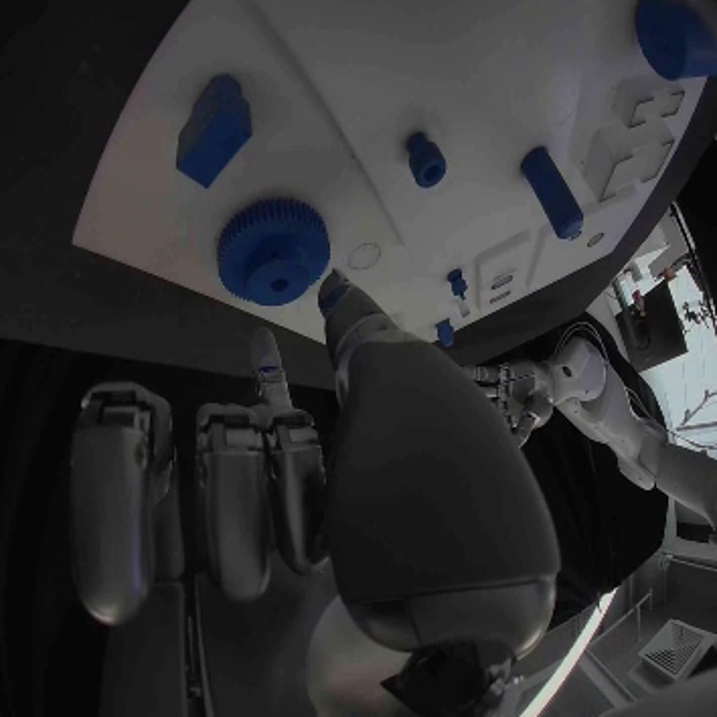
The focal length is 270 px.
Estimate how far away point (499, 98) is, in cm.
7.2
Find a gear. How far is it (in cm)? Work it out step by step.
Location: (274, 252)
Edge pixels: (273, 199), (273, 304)
Size in pixels = 304 - 199 = 105 px
Physical size ≈ 4.7 cm
Distance from the camera = focal length * physical size / size in pixels = 270 * 4.7 / 105 = 12.1 cm
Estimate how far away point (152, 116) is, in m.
0.063
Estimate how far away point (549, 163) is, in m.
0.092
